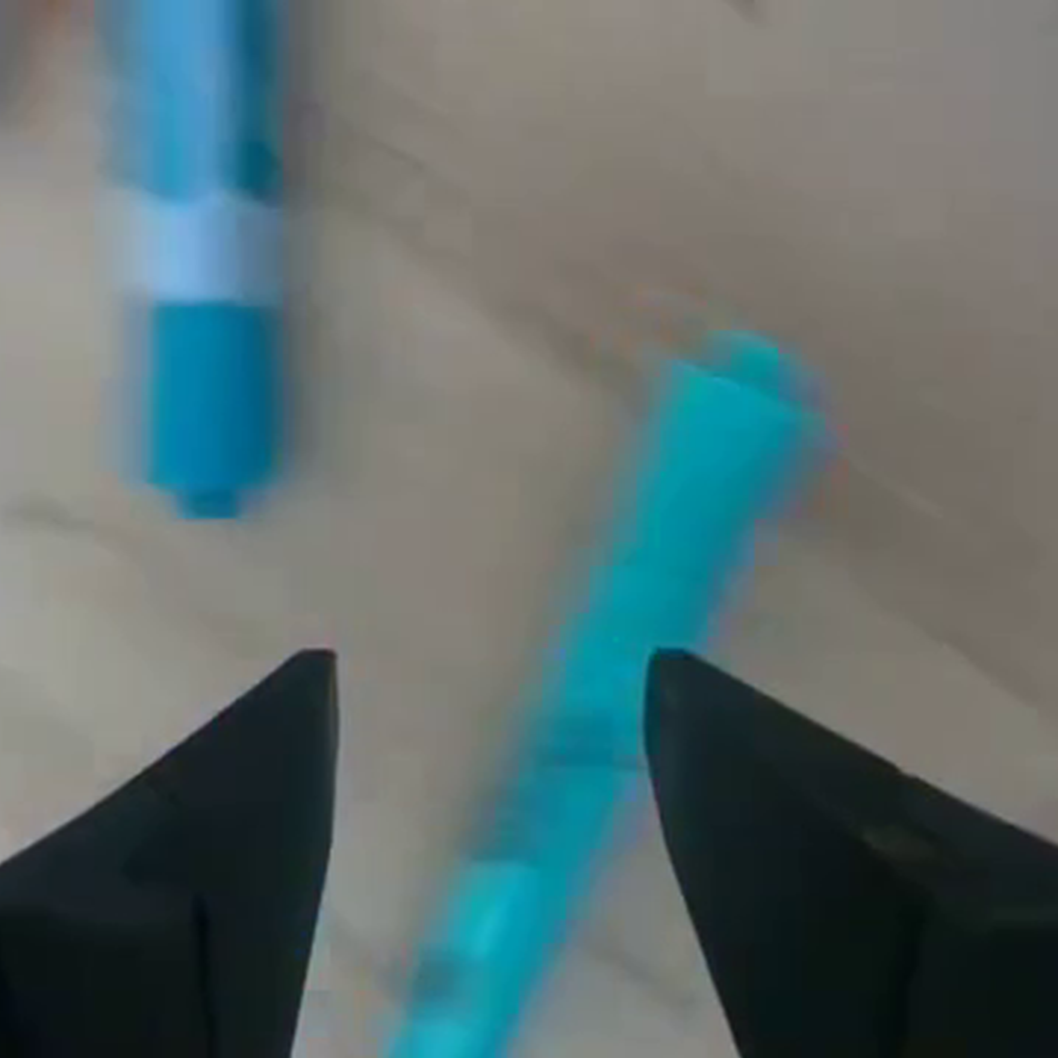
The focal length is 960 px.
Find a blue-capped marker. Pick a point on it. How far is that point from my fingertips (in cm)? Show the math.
Where the fingertips would meet: pixel (517, 696), depth ~ 10.9 cm
Blue-capped marker: pixel (231, 246), depth ~ 12.0 cm
Ahead = object depth - fingertip depth = 12.0 - 10.9 = 1.1 cm
Right of the fingertips ~ -3.5 cm
Down from the fingertips ~ -5.4 cm
Straight-line distance = sqrt(ahead**2 + right**2 + down**2) = sqrt(1.1**2 + (-3.5)**2 + (-5.4)**2) = 6.5 cm
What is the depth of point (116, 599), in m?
0.141
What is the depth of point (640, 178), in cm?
11.5
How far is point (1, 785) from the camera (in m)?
0.154
